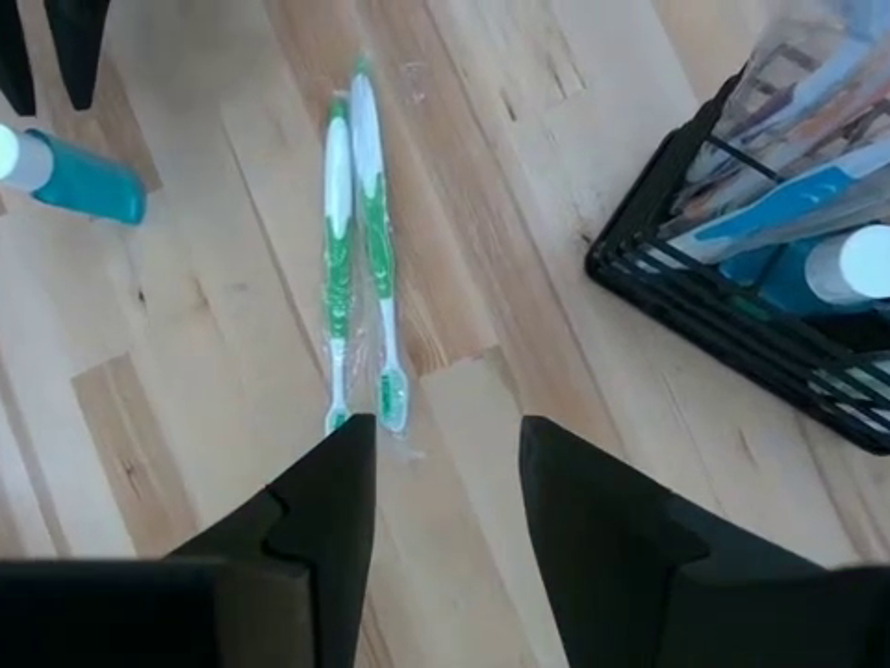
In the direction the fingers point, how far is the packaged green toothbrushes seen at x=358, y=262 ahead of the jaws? The packaged green toothbrushes seen at x=358, y=262 are 202 mm ahead.
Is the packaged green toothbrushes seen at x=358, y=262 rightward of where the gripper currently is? No
